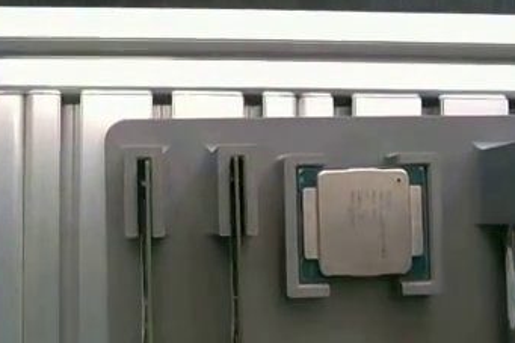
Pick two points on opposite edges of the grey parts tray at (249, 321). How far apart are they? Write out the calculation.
Actual span ~ 16.9 cm
Opposite edges: (111, 323), (505, 319)
Apparent span = sqrt((505 - 111)**2 + (323 - 319)**2) = 394 px
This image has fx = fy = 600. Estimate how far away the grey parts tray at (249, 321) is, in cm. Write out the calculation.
Distance = focal length * actual span / apparent span = 600 * 16.9 / 394 = 25.7 cm
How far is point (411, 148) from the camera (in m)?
0.256
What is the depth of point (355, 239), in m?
0.239
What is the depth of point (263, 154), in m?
0.253
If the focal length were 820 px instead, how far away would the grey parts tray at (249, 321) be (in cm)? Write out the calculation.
Distance = focal length * actual span / apparent span = 820 * 16.9 / 394 = 35.2 cm
